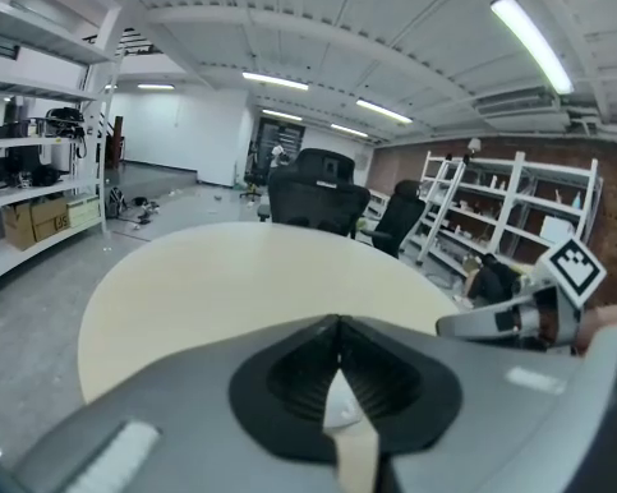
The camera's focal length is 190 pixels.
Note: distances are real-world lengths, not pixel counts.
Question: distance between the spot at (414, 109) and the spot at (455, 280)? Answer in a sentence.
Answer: The Euclidean distance from the spot at (414, 109) to the spot at (455, 280) measures 3.3 metres.

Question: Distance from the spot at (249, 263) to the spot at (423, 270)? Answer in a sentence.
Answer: The spot at (423, 270) and the spot at (249, 263) are 2.6 metres apart.

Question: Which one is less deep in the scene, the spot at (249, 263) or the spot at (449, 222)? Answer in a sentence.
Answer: In the comparison between the spot at (249, 263) and the spot at (449, 222), the closer to the camera is the spot at (249, 263).

